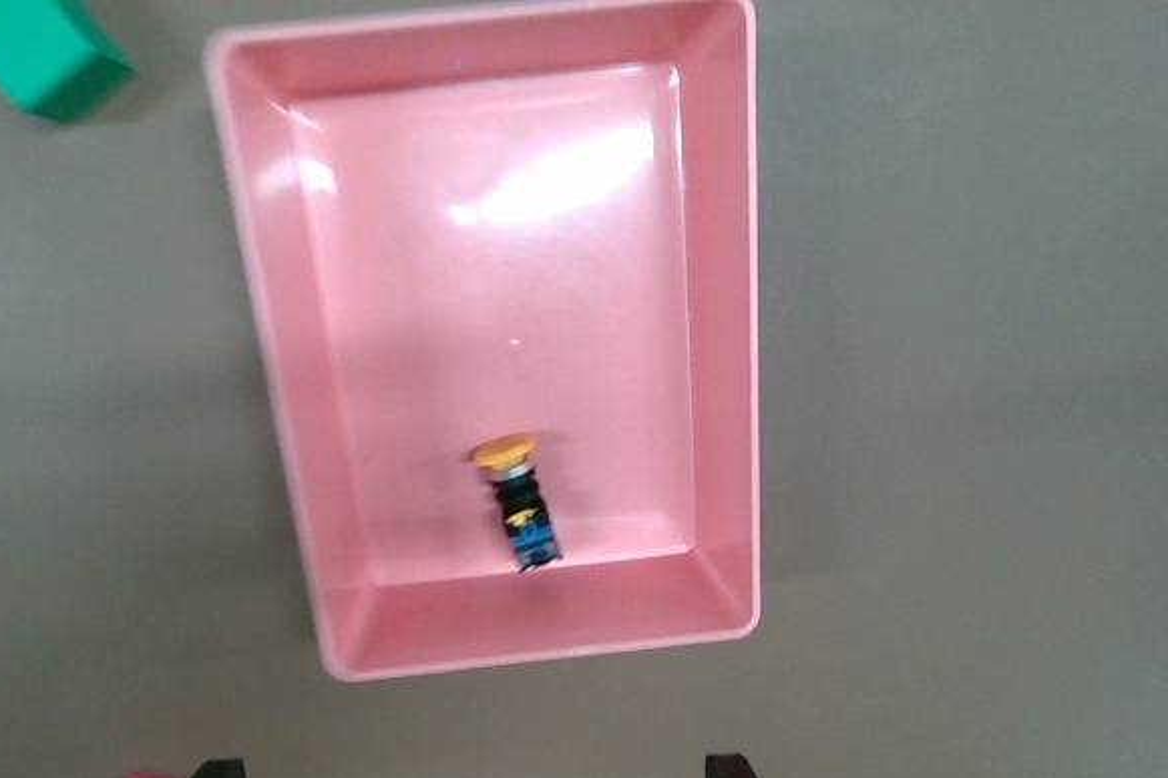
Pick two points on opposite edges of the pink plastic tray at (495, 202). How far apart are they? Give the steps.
Real size ≈ 24.6 cm
Opposite edges: (265, 356), (753, 314)
Apparent size = √((753 - 265)² + (356 - 314)²) = 490 px
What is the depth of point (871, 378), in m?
0.49
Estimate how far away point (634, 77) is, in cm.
43.2
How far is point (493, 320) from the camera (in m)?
0.47
